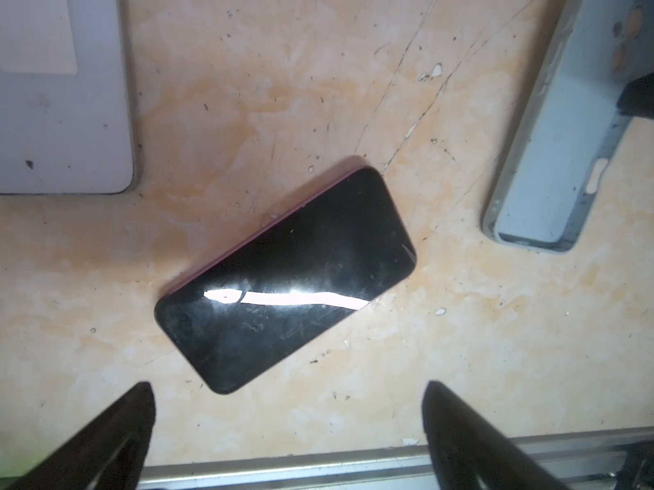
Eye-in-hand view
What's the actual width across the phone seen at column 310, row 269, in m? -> 0.070 m.
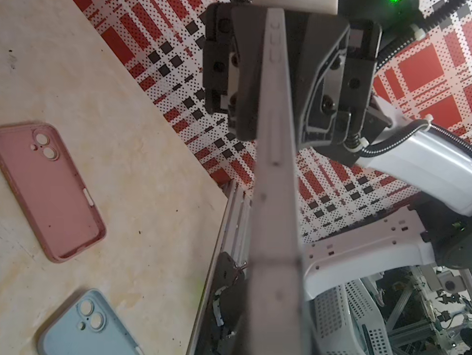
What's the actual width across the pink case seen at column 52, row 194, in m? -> 0.074 m.
